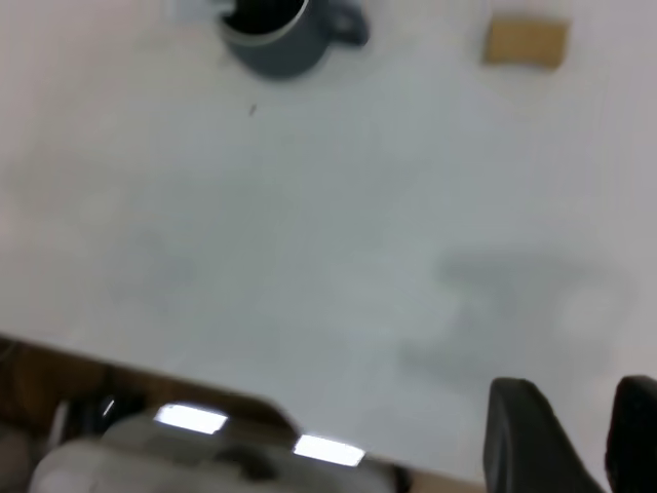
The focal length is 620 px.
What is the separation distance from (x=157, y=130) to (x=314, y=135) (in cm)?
14.4

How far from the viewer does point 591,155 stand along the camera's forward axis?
0.516 m

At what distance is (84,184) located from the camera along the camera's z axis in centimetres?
57.7

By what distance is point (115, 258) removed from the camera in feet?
1.873

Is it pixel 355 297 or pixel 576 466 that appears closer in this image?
pixel 576 466

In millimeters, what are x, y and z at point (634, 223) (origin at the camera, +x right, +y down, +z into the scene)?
(252, -24, 511)

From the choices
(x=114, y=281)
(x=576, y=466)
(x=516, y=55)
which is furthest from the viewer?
(x=114, y=281)

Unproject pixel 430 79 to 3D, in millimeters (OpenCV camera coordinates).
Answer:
(91, -147, 534)

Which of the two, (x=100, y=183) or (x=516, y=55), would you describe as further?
(x=100, y=183)

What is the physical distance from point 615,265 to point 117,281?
429 mm

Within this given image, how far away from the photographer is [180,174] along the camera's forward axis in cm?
56.4

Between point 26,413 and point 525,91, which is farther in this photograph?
point 26,413

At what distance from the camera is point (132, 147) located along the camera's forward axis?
1.873ft

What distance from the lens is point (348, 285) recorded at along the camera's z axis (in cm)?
54.2

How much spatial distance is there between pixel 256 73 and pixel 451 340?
28.8 centimetres

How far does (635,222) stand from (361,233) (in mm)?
222

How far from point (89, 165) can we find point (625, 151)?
464 millimetres

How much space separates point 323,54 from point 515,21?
15.9 cm

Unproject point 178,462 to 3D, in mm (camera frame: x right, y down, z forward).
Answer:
(-203, 295, 881)

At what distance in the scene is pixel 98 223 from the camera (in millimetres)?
574

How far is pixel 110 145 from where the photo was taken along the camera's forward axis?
57.4 cm

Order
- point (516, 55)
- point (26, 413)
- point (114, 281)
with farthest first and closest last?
point (26, 413), point (114, 281), point (516, 55)

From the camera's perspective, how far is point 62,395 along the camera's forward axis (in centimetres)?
131.8
